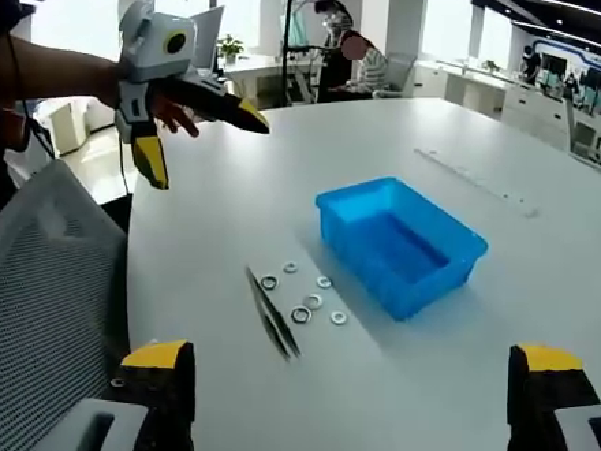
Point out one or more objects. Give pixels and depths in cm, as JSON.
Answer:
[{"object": "washers", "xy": [313, 301], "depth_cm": 27.7}]

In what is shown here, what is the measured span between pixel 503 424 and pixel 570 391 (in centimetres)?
16.4

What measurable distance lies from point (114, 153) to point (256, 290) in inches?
123.39

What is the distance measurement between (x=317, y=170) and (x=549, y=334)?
0.434 metres

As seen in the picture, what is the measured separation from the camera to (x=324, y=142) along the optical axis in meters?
0.617

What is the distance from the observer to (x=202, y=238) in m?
0.361

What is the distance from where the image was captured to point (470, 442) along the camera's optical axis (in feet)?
0.471

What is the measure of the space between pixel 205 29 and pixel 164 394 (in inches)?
40.02

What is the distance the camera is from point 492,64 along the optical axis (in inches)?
150.27

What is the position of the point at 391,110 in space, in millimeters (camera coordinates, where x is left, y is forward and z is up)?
(-293, 876, 388)

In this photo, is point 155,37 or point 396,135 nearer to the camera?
point 155,37

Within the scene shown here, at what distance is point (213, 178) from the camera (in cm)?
49.4

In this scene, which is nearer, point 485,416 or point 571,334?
point 485,416

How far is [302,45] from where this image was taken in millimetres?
1732

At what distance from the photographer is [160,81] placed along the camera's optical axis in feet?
0.842

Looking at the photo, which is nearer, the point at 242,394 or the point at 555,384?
the point at 555,384

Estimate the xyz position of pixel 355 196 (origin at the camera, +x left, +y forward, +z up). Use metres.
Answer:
(-0.068, 0.350, 0.036)

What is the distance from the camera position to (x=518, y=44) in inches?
151.56
